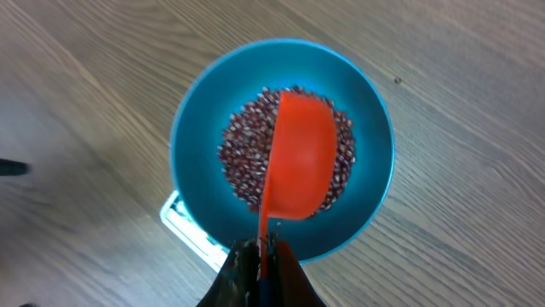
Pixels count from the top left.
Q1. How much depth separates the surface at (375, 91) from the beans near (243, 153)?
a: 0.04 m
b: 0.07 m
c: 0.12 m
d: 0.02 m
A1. b: 0.07 m

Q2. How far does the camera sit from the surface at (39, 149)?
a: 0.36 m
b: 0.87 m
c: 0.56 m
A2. a: 0.36 m

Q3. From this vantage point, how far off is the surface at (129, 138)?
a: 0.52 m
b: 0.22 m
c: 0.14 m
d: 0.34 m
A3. d: 0.34 m

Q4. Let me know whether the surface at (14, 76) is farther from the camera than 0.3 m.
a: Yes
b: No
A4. a: Yes

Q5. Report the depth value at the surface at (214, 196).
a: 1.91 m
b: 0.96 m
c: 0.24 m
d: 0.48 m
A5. c: 0.24 m

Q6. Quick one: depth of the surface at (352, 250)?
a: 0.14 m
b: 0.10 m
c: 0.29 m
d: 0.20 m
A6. c: 0.29 m

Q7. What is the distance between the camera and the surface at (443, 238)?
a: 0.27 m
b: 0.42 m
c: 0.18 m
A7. a: 0.27 m

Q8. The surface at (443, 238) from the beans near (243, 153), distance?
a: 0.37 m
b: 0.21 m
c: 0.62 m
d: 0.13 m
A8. b: 0.21 m

